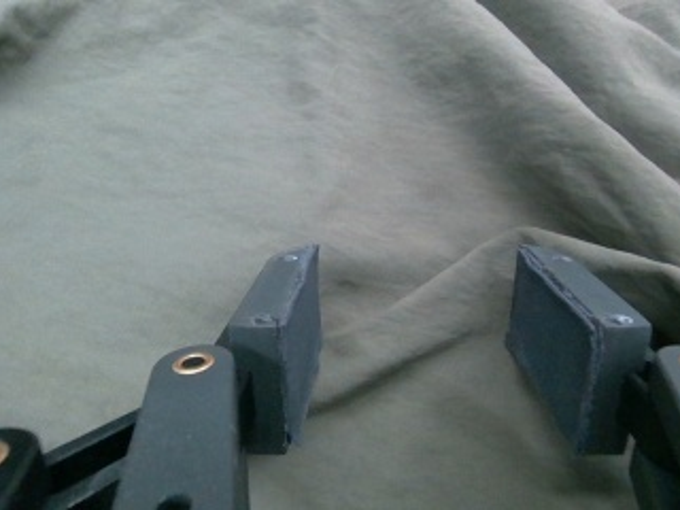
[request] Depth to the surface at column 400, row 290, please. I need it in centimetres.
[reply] 13.4
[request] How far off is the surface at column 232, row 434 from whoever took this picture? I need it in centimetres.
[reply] 5.6
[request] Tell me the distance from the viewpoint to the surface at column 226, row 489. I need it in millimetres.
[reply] 48
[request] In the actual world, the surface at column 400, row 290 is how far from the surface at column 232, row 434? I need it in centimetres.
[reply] 8.5
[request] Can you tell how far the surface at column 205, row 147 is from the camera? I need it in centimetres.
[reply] 17.4
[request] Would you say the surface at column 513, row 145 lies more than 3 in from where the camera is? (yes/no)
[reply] yes
